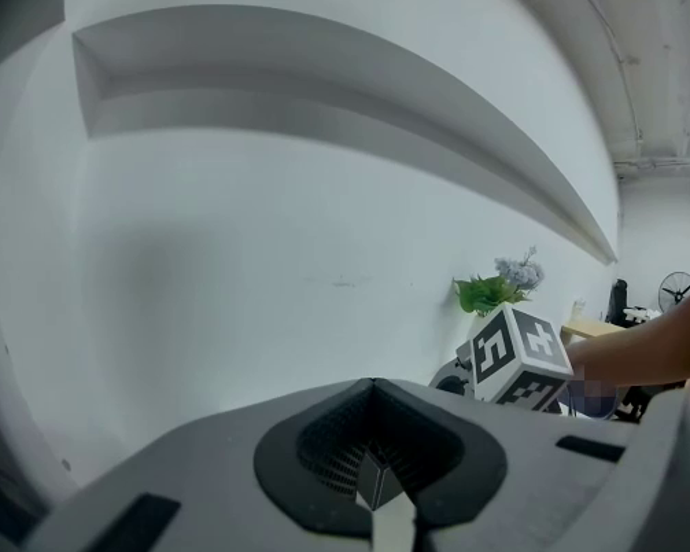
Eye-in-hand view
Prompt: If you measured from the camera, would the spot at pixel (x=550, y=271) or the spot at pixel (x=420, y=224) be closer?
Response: the spot at pixel (x=420, y=224)

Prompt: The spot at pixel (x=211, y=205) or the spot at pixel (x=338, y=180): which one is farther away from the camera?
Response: the spot at pixel (x=338, y=180)

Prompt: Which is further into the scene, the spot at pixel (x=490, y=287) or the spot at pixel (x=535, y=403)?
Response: the spot at pixel (x=490, y=287)

